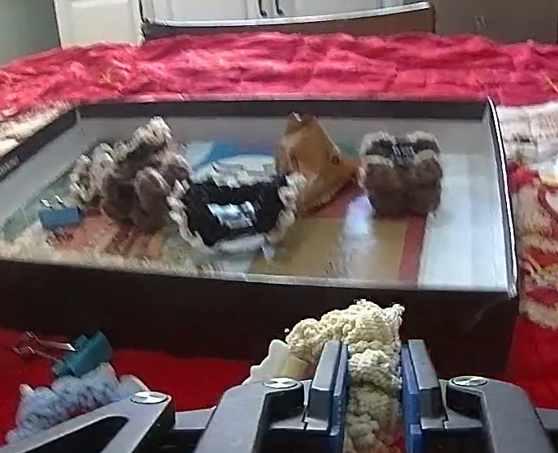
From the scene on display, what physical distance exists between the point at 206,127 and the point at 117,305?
8.54 inches

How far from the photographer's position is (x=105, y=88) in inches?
24.74

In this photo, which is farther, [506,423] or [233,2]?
[233,2]

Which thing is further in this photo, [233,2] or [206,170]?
[233,2]

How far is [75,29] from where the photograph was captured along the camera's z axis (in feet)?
7.15

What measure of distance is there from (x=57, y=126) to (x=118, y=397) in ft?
0.94

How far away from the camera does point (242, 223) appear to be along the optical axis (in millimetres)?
306

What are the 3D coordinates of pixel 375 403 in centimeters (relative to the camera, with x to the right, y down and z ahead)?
(2.1, 3.9, 13.0)

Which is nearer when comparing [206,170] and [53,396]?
[53,396]

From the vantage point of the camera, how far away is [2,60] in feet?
6.88

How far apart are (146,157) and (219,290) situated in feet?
0.54

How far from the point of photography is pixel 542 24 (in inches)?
52.33

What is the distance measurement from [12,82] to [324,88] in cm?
43.1

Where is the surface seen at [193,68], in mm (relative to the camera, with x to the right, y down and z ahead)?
(-95, -169, 634)

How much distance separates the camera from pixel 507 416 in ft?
0.27

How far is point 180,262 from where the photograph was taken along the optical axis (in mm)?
308

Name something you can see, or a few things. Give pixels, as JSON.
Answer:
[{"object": "cream crocheted scrunchie", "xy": [359, 348]}]

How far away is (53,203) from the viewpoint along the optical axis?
387 millimetres
